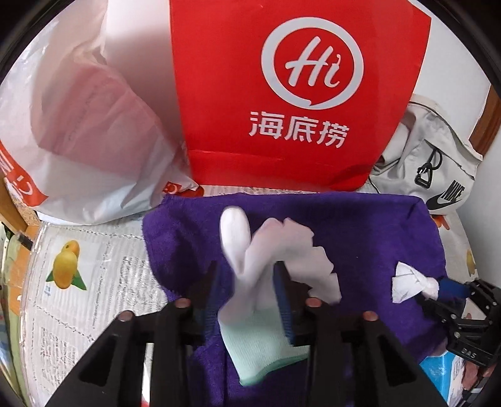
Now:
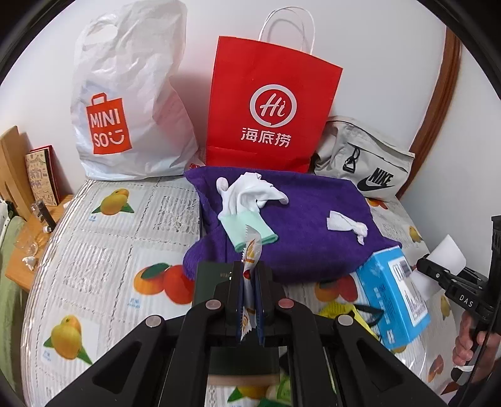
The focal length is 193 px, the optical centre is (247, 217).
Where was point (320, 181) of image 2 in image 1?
[383, 203]
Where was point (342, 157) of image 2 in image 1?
[414, 160]
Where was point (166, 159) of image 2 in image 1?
[111, 195]
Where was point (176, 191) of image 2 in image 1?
[142, 245]
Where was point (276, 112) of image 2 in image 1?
[323, 77]
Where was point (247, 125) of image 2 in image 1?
[261, 107]
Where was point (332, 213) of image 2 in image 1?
[399, 267]
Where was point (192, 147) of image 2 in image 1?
[160, 157]
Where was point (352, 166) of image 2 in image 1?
[427, 178]
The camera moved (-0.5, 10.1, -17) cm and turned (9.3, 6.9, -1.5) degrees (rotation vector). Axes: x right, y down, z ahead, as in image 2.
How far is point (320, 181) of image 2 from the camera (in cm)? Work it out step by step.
Same point in image 1: (383, 203)
Lens distortion: too large to triangulate
Depth: about 39.3 cm
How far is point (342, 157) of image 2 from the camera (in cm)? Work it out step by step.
Same point in image 1: (414, 160)
Lens distortion: too large to triangulate
Depth: about 39.5 cm
